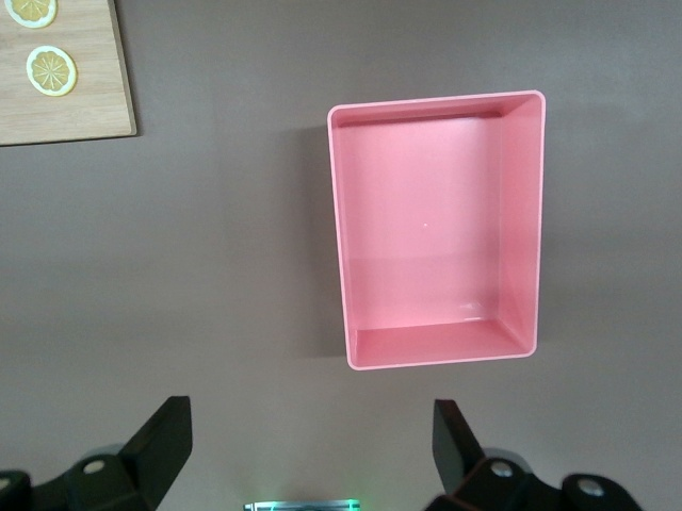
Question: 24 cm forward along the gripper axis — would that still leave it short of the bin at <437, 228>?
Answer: yes

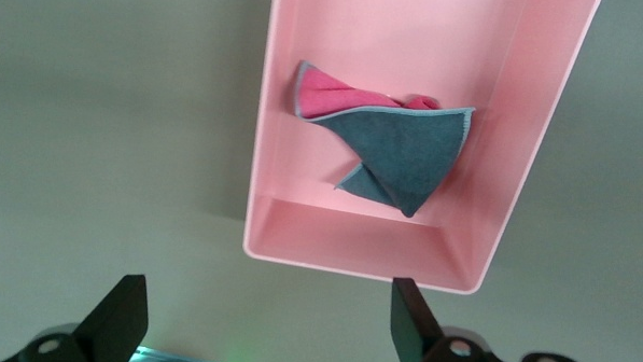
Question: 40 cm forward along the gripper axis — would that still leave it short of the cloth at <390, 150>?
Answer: no

